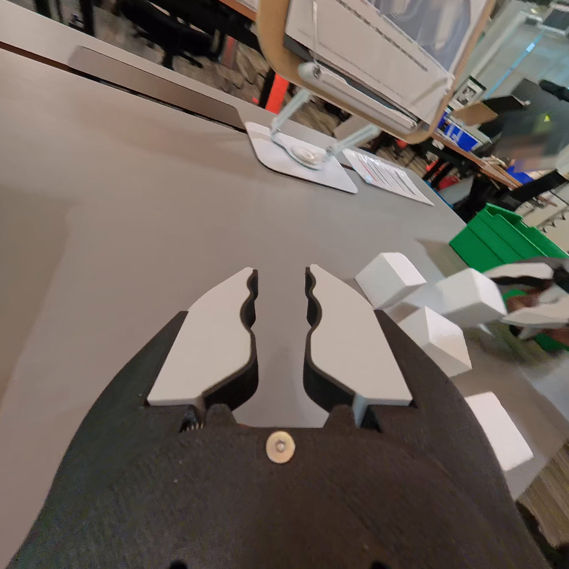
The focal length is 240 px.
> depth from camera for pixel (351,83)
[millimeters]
321 millimeters
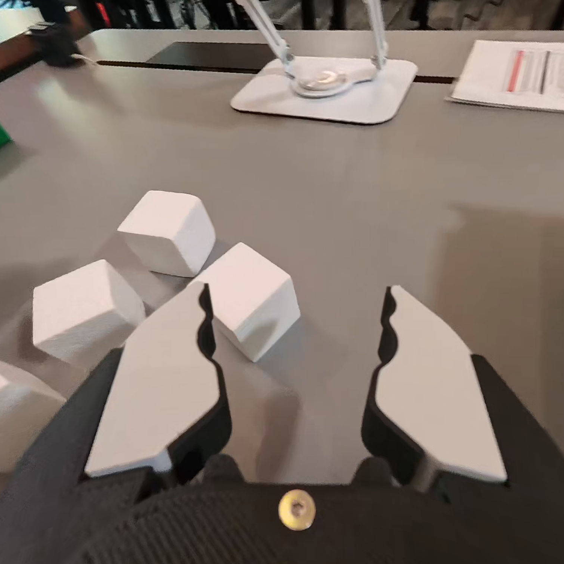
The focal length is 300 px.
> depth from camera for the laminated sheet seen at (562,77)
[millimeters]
358 millimeters
